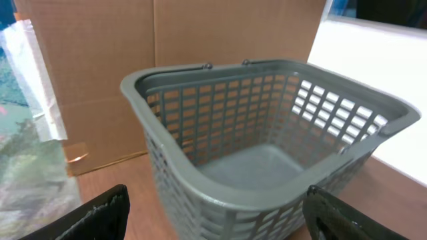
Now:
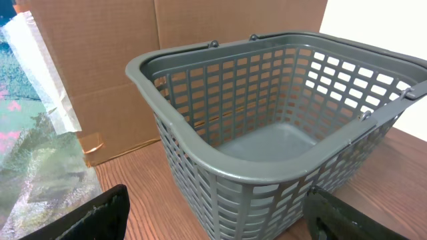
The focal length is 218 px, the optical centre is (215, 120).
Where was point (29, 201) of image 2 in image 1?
[1, 210]
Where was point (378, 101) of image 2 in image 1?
[358, 131]
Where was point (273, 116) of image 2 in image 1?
[260, 137]
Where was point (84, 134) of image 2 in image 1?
[69, 143]
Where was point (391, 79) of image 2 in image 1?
[371, 111]
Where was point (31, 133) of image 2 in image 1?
[14, 139]
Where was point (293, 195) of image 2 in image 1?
[274, 220]
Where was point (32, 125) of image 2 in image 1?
[16, 131]
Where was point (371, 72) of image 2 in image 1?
[353, 103]
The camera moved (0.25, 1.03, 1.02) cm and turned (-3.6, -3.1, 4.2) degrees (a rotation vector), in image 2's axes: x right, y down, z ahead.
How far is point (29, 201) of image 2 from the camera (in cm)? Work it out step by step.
Same point in image 1: (1, 210)
Lens distortion: small
Without the rotation = (1, 210) rotated by (3.6, 3.1, -4.2) degrees = (34, 204)
Disparity in x = 34 - 29 = 5 px, too small to triangulate
Depth by eye ≈ 46.8 cm
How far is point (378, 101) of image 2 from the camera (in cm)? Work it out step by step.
Same point in image 1: (358, 131)
Lens distortion: small
Without the rotation = (358, 131) rotated by (3.6, 3.1, -4.2) degrees = (375, 106)
Disparity in y = 106 - 101 = 5 px, too small to triangulate
Depth by eye ≈ 42.2 cm
